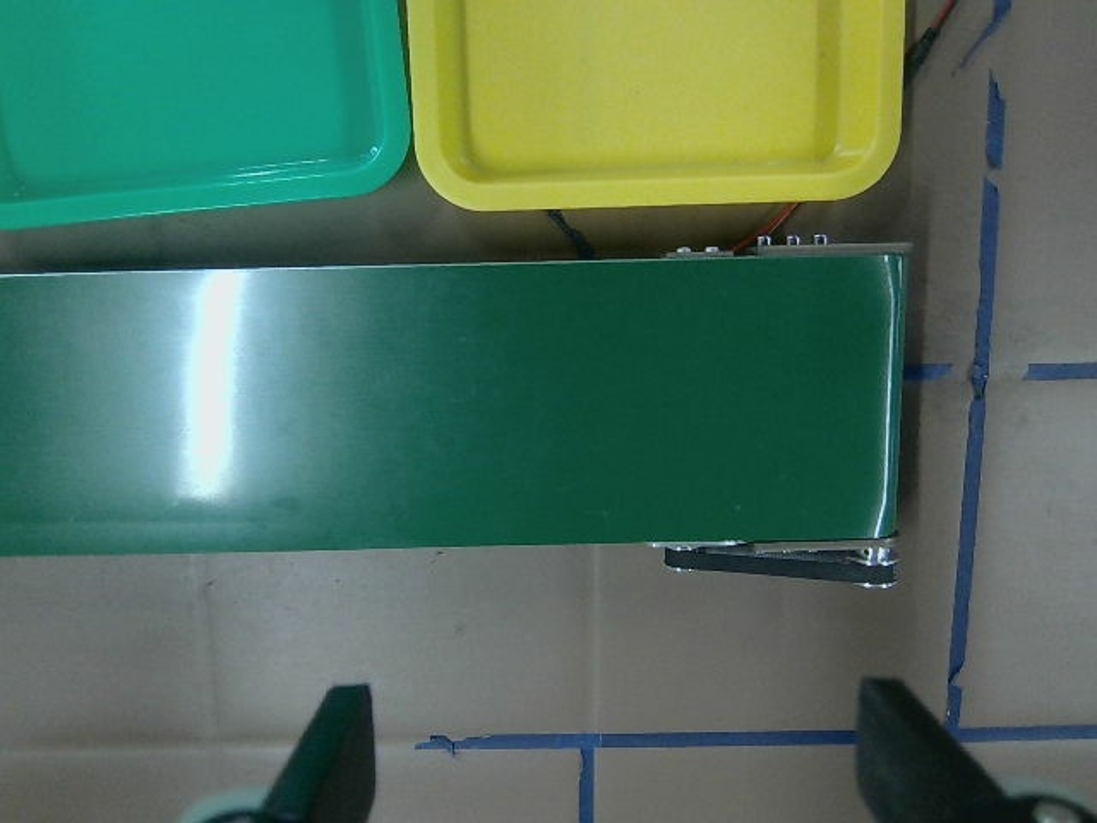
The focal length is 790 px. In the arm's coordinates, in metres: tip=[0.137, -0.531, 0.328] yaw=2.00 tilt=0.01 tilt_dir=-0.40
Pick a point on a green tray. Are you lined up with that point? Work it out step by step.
Green tray: pixel (143, 107)
Where the gripper would land: (580, 472)
Offset right in the image ≈ -0.246 m
Offset up in the image ≈ 0.206 m
Image right, in the arm's axes = (cos(yaw), sin(yaw)) = (cos(2.00), sin(2.00)) = (-0.416, 0.909)
Image up, in the arm's axes = (-sin(yaw), cos(yaw)) = (-0.909, -0.416)
Move = offset right × image right + offset up × image up = -0.246 × (-0.416, 0.909) + 0.206 × (-0.909, -0.416) = (-0.085, -0.309) m
Goal = tip + move = (0.137, -0.531) + (-0.085, -0.309) = (0.052, -0.840) m
Distance to move = √((-0.085)² + (-0.309)²) = 0.320 m
Lined up (within 0.02 m)? 0.320 ≥ 0.02, so no
